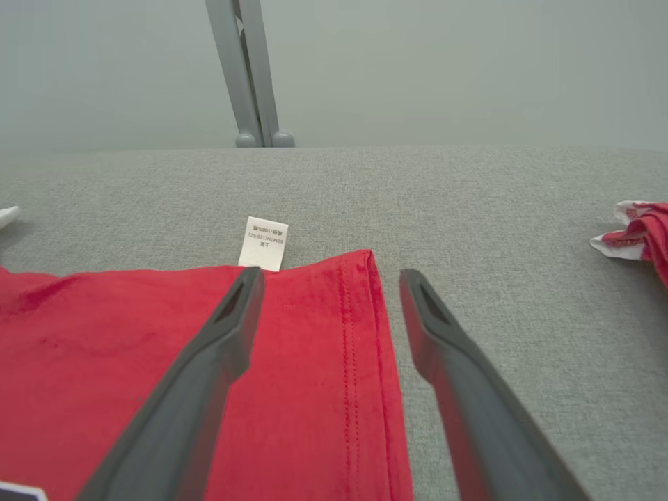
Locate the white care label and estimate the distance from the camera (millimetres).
(264,244), 214 mm

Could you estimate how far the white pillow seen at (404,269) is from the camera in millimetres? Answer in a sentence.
No white pillow in view, so I can't say.

